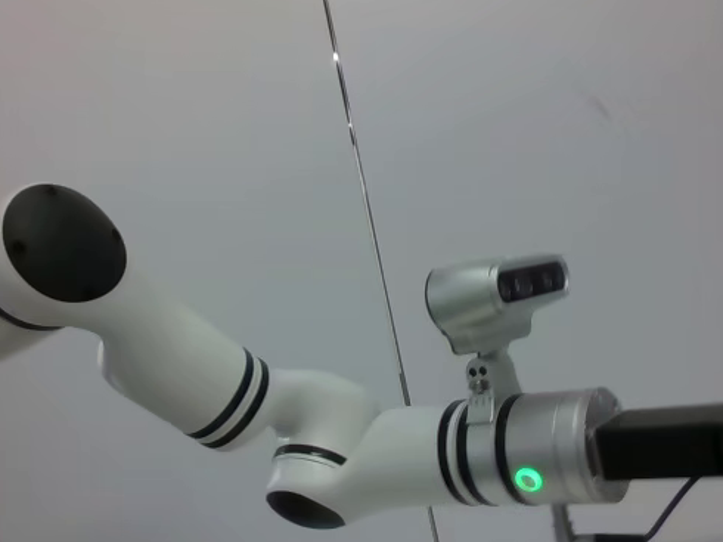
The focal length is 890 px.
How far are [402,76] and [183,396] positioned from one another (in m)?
0.463

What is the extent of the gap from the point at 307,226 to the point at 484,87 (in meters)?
0.213

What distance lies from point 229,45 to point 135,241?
20.2cm

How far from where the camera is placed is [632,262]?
0.842 metres

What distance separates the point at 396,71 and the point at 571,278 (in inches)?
10.02

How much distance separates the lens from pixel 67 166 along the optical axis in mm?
826

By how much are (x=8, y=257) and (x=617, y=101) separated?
0.616 meters

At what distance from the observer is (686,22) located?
86.7 centimetres

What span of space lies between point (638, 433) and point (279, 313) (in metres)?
0.450

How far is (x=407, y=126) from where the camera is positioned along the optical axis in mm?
843

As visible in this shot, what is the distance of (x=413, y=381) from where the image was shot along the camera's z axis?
821 millimetres

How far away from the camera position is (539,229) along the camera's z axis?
0.840m

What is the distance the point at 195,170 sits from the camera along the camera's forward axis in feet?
2.724

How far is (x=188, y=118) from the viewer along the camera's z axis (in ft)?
2.739

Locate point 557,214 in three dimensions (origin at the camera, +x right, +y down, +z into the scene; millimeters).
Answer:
(184, -53, 843)

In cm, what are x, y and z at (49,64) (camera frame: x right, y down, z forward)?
(-28.5, -18.9, 83.5)

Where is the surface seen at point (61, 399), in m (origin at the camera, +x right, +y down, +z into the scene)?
(-0.269, 0.115, 0.804)

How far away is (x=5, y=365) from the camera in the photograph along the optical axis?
807mm
